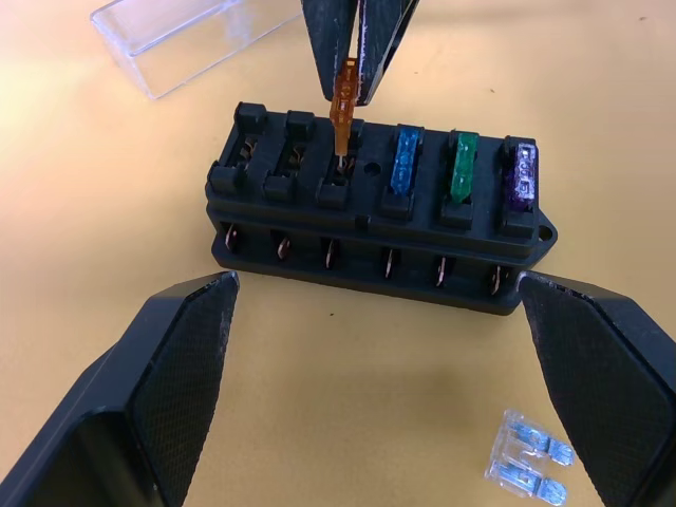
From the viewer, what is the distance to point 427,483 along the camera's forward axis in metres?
0.105

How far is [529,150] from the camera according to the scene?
0.116 metres

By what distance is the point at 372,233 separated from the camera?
4.60 inches

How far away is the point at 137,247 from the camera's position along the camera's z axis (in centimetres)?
14.5

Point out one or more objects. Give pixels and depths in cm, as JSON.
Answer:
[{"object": "orange fuse", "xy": [345, 99], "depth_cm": 9.8}, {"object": "fuse box", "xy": [369, 211], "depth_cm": 11.4}]

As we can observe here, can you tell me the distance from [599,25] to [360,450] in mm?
200

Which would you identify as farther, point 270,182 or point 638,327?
point 270,182

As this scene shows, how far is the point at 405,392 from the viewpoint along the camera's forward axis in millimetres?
116

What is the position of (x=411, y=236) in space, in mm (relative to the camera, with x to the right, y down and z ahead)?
(20, -4, 114)

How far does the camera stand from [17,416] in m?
0.120

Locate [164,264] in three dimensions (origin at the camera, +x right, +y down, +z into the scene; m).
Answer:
(-0.060, 0.005, 0.142)

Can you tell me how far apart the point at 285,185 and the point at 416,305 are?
0.055 meters

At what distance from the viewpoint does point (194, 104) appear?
176 mm

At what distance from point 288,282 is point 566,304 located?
8.2 cm

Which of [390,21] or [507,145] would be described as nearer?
[390,21]

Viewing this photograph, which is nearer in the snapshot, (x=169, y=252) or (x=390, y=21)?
(x=390, y=21)

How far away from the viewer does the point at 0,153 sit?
0.168m

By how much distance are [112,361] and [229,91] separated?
143mm
